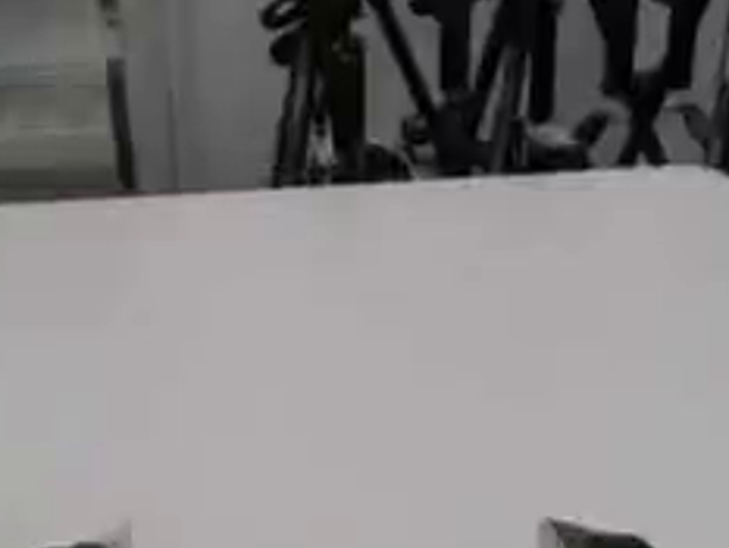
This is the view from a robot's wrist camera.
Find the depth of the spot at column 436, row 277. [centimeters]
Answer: 59.0 cm
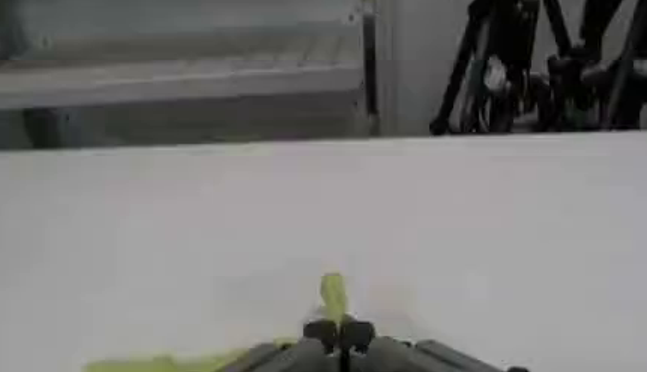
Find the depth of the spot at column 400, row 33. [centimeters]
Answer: 130.4 cm
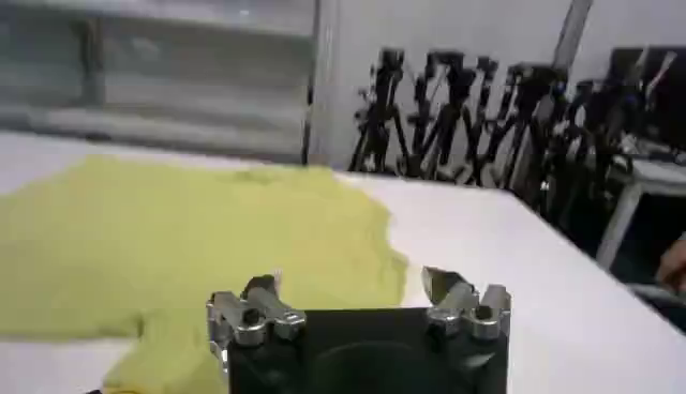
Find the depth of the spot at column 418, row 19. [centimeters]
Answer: 153.9 cm
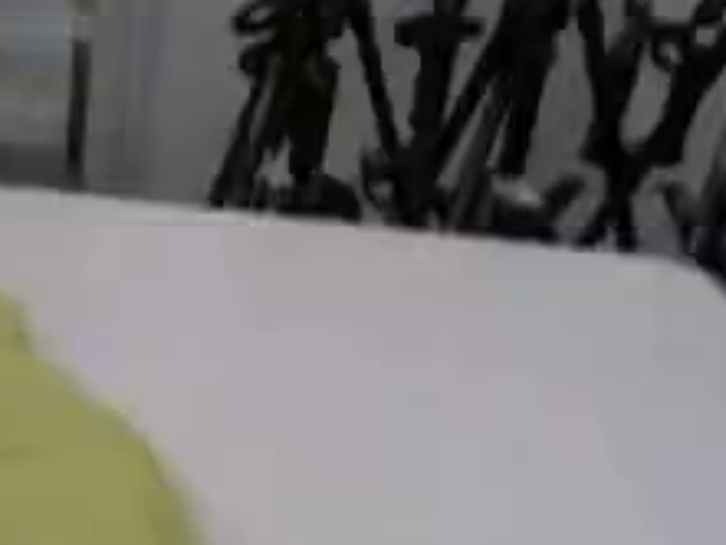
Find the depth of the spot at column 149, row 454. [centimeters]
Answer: 42.1 cm
